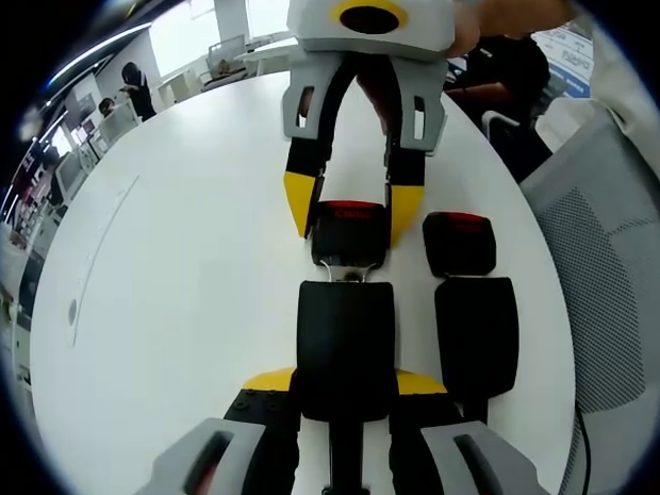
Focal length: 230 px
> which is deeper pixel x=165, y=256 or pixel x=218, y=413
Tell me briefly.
Pixel x=165, y=256.
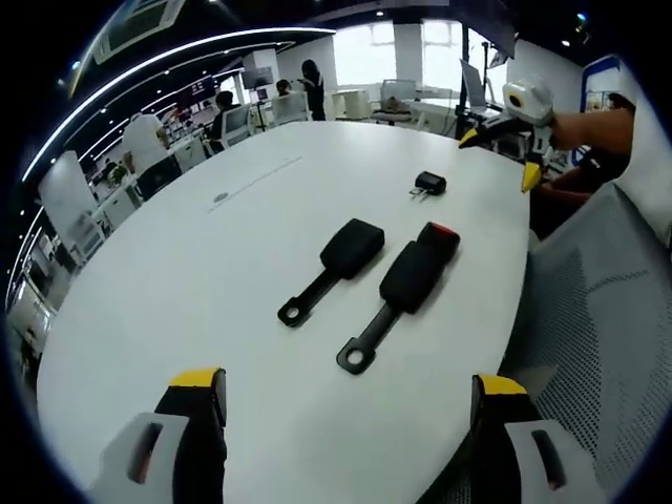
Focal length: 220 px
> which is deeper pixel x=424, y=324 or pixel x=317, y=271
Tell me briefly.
Pixel x=317, y=271.
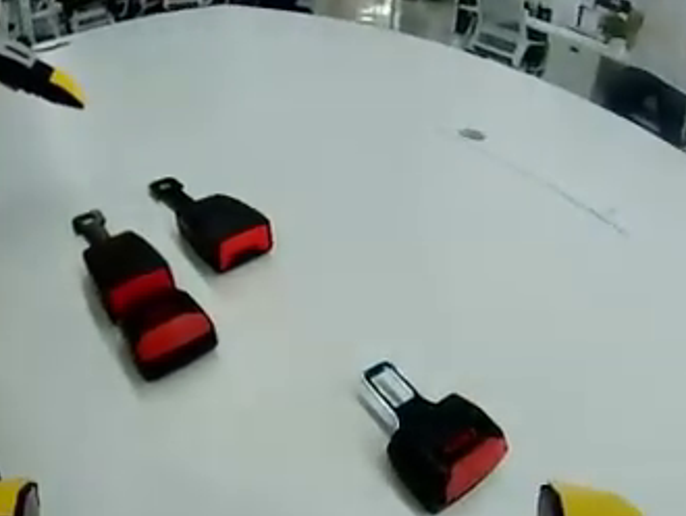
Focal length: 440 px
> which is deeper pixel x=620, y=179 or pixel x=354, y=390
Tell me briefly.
Pixel x=620, y=179.
